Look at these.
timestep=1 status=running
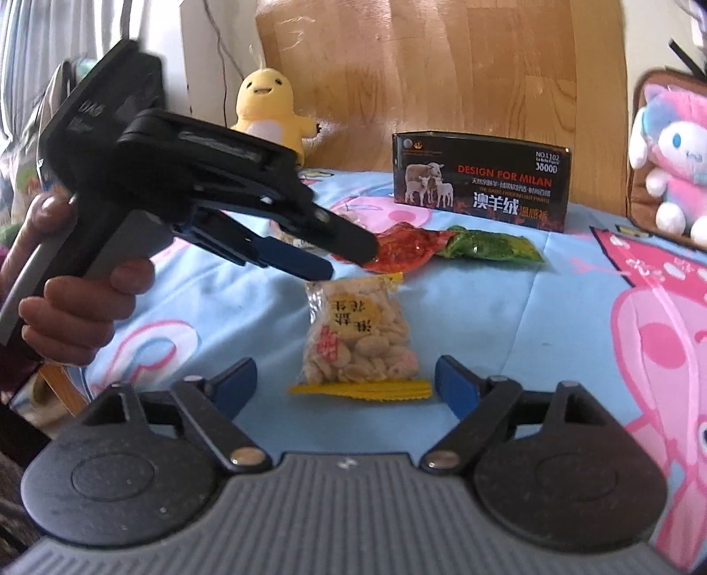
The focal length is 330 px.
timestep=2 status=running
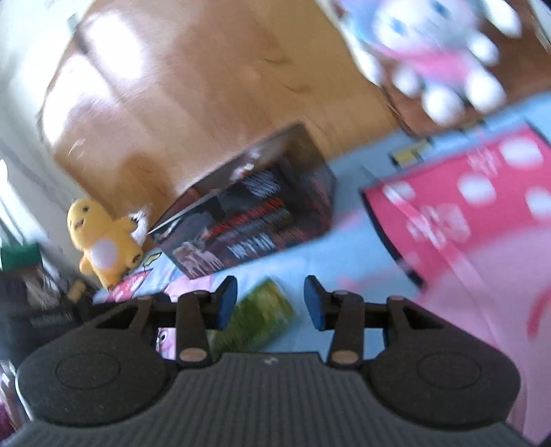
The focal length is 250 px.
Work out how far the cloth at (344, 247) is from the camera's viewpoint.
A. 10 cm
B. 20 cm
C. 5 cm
B
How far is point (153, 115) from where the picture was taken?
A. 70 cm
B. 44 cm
B
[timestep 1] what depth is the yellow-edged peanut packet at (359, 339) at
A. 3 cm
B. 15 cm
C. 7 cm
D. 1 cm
B
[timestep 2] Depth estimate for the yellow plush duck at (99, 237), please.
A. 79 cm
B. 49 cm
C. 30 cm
B
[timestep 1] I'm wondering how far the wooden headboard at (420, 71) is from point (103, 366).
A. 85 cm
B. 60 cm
B
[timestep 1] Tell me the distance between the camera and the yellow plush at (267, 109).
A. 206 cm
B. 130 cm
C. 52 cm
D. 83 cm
C
